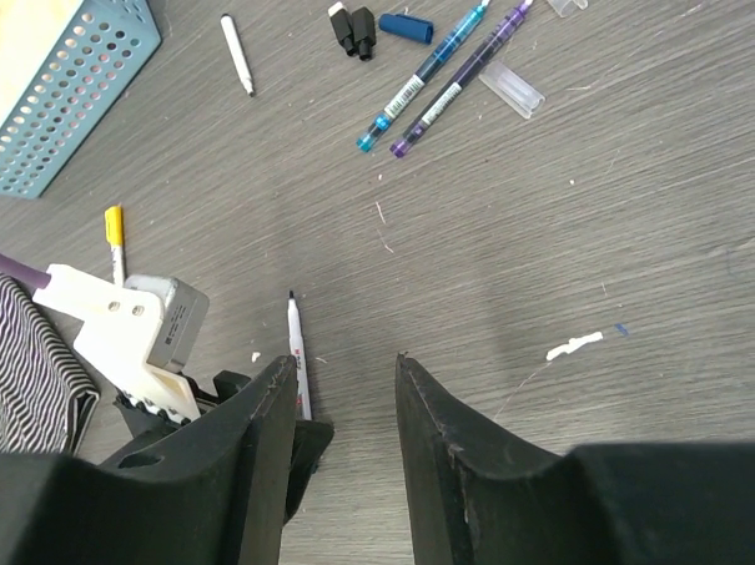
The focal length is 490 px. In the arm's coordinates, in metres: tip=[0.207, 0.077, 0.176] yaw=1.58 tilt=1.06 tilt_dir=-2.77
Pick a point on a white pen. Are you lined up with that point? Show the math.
White pen: at (228, 28)
Where the gripper would land if it went straight down: (495, 353)
Gap right in the picture ≈ -0.214 m
Gap up in the picture ≈ 0.275 m
Picture right, in the arm's axes = (cos(yaw), sin(yaw)) = (cos(1.58), sin(1.58)) = (-0.009, 1.000)
Picture up, in the arm's axes = (-sin(yaw), cos(yaw)) = (-1.000, -0.009)
Move = gap right × picture right + gap up × picture up = -0.214 × (-0.009, 1.000) + 0.275 × (-1.000, -0.009) = (-0.273, -0.216) m
New position = tip + move = (0.207, 0.077) + (-0.273, -0.216) = (-0.066, -0.139) m
Distance to move = √((-0.273)² + (-0.216)²) = 0.348 m
Lined up (within 0.02 m)? 0.348 ≥ 0.02, so no
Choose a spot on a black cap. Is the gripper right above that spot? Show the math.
Black cap: at (368, 38)
Where the gripper would land if it went straight down: (495, 353)
Gap right in the picture ≈ -0.078 m
Gap up in the picture ≈ 0.218 m
Picture right, in the arm's axes = (cos(yaw), sin(yaw)) = (cos(1.58), sin(1.58)) = (-0.009, 1.000)
Picture up, in the arm's axes = (-sin(yaw), cos(yaw)) = (-1.000, -0.009)
Move = gap right × picture right + gap up × picture up = -0.078 × (-0.009, 1.000) + 0.218 × (-1.000, -0.009) = (-0.217, -0.080) m
New position = tip + move = (0.207, 0.077) + (-0.217, -0.080) = (-0.010, -0.003) m
Distance to move = √((-0.217)² + (-0.080)²) = 0.231 m
Lined up (within 0.02 m)? 0.231 ≥ 0.02, so no
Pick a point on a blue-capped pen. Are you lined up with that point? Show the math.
Blue-capped pen: at (471, 21)
Where the gripper would land if it went straight down: (495, 353)
Gap right in the picture ≈ -0.006 m
Gap up in the picture ≈ 0.206 m
Picture right, in the arm's axes = (cos(yaw), sin(yaw)) = (cos(1.58), sin(1.58)) = (-0.009, 1.000)
Picture up, in the arm's axes = (-sin(yaw), cos(yaw)) = (-1.000, -0.009)
Move = gap right × picture right + gap up × picture up = -0.006 × (-0.009, 1.000) + 0.206 × (-1.000, -0.009) = (-0.206, -0.008) m
New position = tip + move = (0.207, 0.077) + (-0.206, -0.008) = (0.001, 0.069) m
Distance to move = √((-0.206)² + (-0.008)²) = 0.206 m
Lined up (within 0.02 m)? 0.206 ≥ 0.02, so no
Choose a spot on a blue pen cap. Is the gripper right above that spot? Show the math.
Blue pen cap: at (403, 25)
Where the gripper would land if it went straight down: (495, 353)
Gap right in the picture ≈ -0.050 m
Gap up in the picture ≈ 0.217 m
Picture right, in the arm's axes = (cos(yaw), sin(yaw)) = (cos(1.58), sin(1.58)) = (-0.009, 1.000)
Picture up, in the arm's axes = (-sin(yaw), cos(yaw)) = (-1.000, -0.009)
Move = gap right × picture right + gap up × picture up = -0.050 × (-0.009, 1.000) + 0.217 × (-1.000, -0.009) = (-0.217, -0.052) m
New position = tip + move = (0.207, 0.077) + (-0.217, -0.052) = (-0.010, 0.025) m
Distance to move = √((-0.217)² + (-0.052)²) = 0.223 m
Lined up (within 0.02 m)? 0.223 ≥ 0.02, so no
